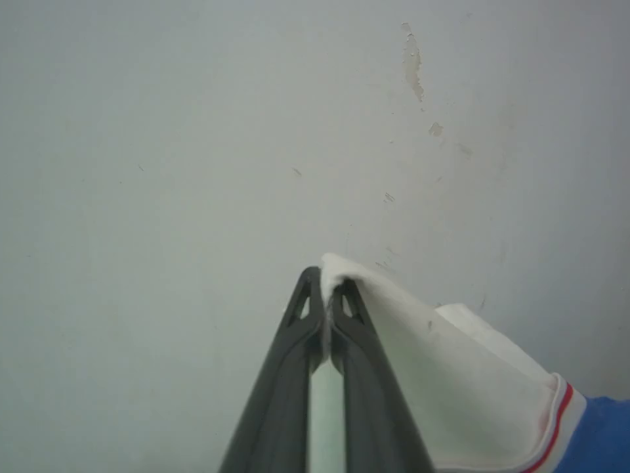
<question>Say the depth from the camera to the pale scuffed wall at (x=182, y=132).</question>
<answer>16 inches</answer>
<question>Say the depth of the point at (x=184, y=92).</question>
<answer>16 inches</answer>
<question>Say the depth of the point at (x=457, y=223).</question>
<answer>16 inches</answer>
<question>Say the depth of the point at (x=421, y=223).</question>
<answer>16 inches</answer>
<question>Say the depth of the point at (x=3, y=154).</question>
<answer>16 inches</answer>
